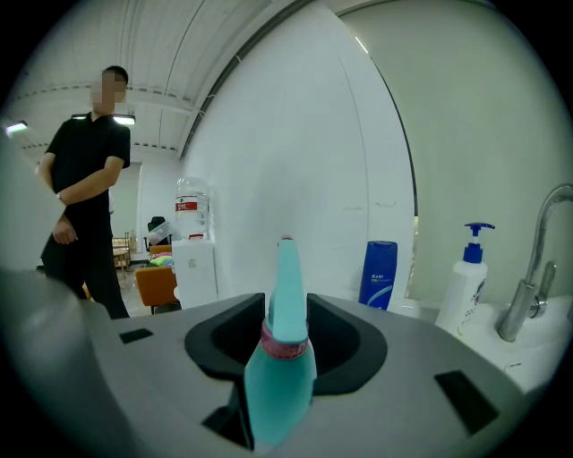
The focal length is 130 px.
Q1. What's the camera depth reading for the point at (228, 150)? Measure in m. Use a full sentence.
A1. The point at (228, 150) has a depth from the camera of 0.753 meters.

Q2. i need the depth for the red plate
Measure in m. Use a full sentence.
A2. This photo doesn't show any red plate.

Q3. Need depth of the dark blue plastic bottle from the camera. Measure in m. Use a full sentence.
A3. The depth of the dark blue plastic bottle is 0.185 meters.

